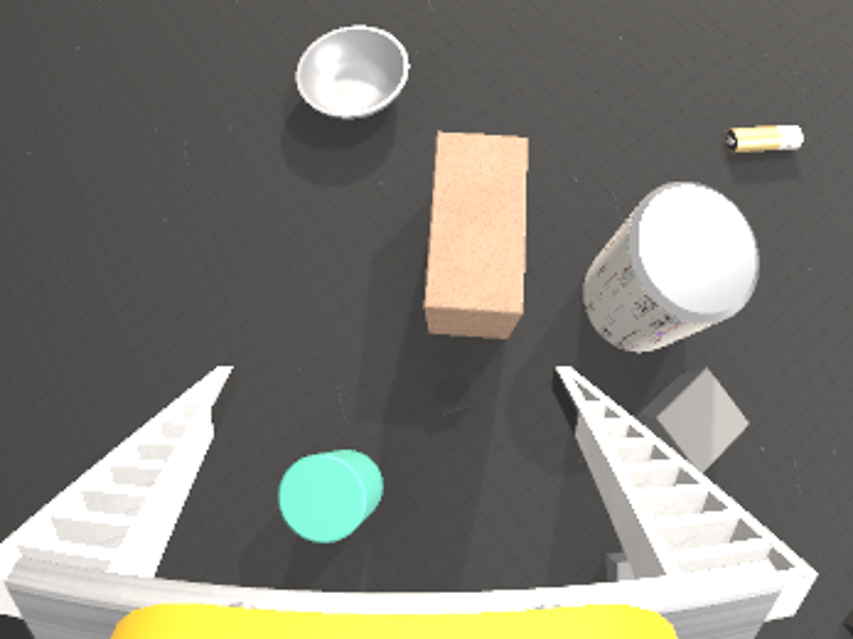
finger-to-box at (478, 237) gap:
17.8 cm
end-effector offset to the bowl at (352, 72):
3.1 cm left / 7.9 cm up / 33.2 cm forward
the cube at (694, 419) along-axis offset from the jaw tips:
13.9 cm
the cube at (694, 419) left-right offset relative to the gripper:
17.5 cm right
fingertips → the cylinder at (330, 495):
16.8 cm
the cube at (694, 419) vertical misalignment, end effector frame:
10.3 cm down
